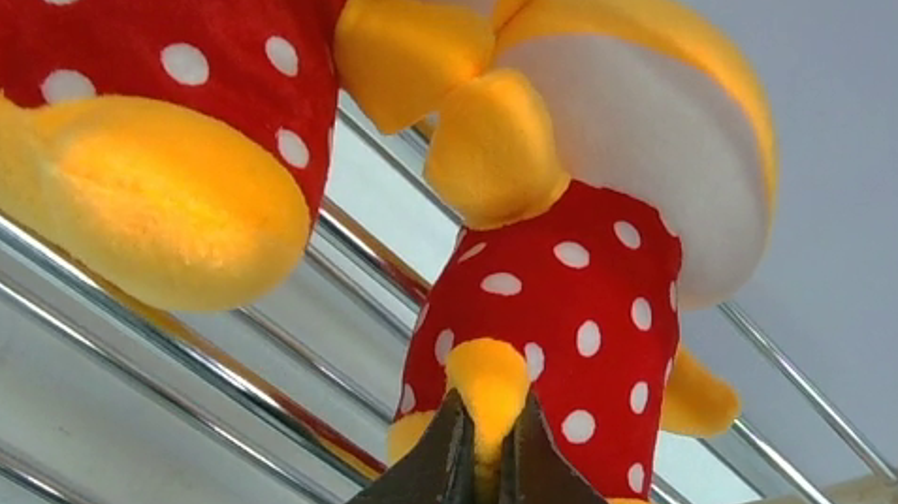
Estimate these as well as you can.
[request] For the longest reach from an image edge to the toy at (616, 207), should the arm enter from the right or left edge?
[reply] left
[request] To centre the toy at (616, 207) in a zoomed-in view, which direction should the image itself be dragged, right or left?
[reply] left
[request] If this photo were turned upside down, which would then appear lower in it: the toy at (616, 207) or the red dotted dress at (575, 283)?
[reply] the toy
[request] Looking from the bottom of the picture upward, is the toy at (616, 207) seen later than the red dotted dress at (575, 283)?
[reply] yes
